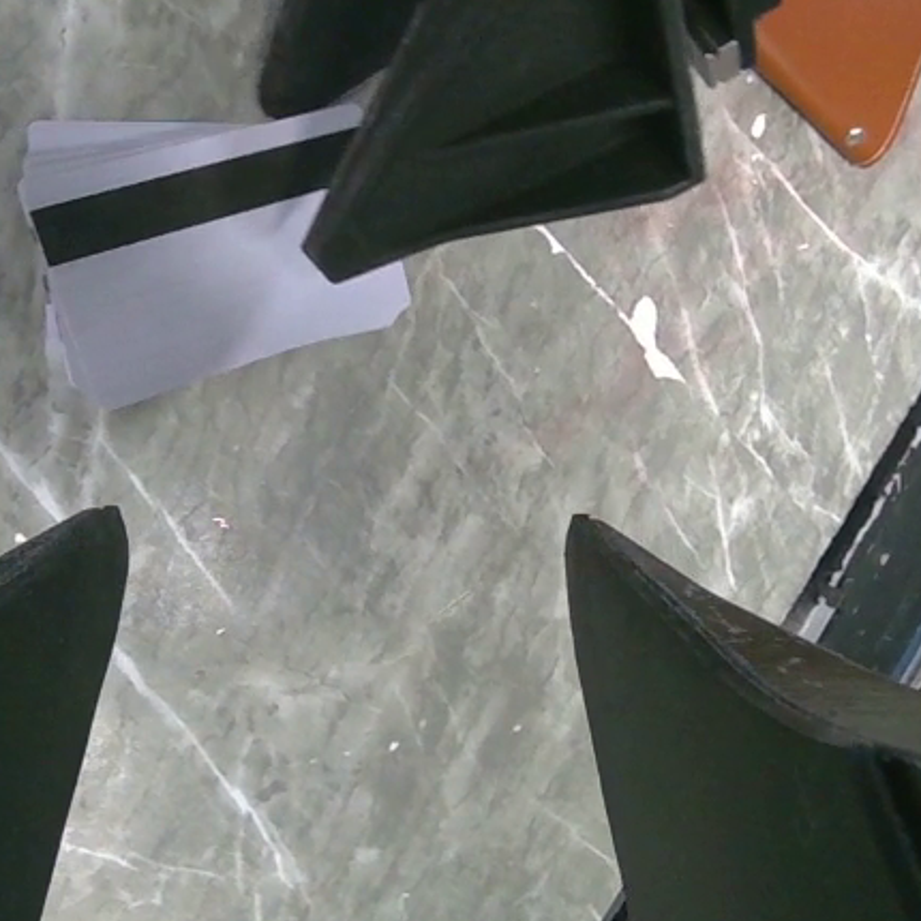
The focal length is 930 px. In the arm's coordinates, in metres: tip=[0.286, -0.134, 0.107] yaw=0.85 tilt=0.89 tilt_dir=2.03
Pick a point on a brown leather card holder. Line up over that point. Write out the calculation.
Brown leather card holder: pixel (847, 31)
Going straight down, the gripper lands at: (196, 463)
Offset right in the image: about 0.216 m
Offset up in the image: about 0.137 m
Image right, in the arm's axes = (cos(yaw), sin(yaw)) = (cos(0.85), sin(0.85)) = (0.660, 0.751)
Image up, in the arm's axes = (-sin(yaw), cos(yaw)) = (-0.751, 0.660)
Move = offset right * image right + offset up * image up = 0.216 * (0.660, 0.751) + 0.137 * (-0.751, 0.660) = (0.040, 0.253) m
New position = tip + move = (0.286, -0.134) + (0.040, 0.253) = (0.326, 0.119) m
Length of the move = sqrt(0.040^2 + 0.253^2) = 0.256 m
Lined up to begin with (within 0.02 m)? 0.256 >= 0.02, so no
